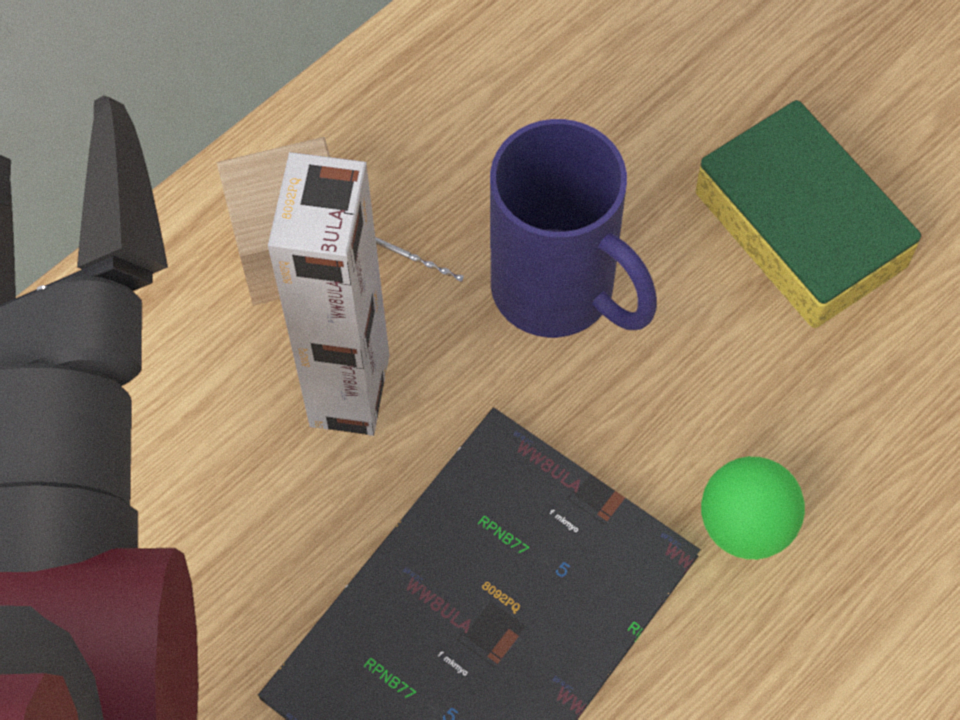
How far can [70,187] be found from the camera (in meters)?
1.662

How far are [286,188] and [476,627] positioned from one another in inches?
10.04

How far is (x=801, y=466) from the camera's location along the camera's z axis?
3.229 ft

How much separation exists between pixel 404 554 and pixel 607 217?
20.2 cm

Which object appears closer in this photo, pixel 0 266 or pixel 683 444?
pixel 0 266

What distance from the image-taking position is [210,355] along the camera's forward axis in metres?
1.014

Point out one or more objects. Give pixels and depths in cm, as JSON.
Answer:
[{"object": "ball", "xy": [752, 508], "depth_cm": 92.0}, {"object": "mug", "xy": [561, 197], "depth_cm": 100.8}]

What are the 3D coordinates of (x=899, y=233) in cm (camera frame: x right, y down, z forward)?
(22.7, -6.9, 100.2)

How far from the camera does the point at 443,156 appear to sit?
1.067 meters

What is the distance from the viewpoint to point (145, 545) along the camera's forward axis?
0.968m

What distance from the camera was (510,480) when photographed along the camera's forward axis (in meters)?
0.970

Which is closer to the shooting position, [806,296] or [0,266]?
[0,266]

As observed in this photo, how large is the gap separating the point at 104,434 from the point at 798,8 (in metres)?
0.551

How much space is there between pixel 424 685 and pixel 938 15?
1.675ft

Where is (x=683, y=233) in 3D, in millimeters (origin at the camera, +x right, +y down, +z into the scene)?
(115, -71, 1045)

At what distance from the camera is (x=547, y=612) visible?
0.939 meters

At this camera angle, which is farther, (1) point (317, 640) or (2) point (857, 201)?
(2) point (857, 201)

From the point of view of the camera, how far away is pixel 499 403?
100.1 centimetres
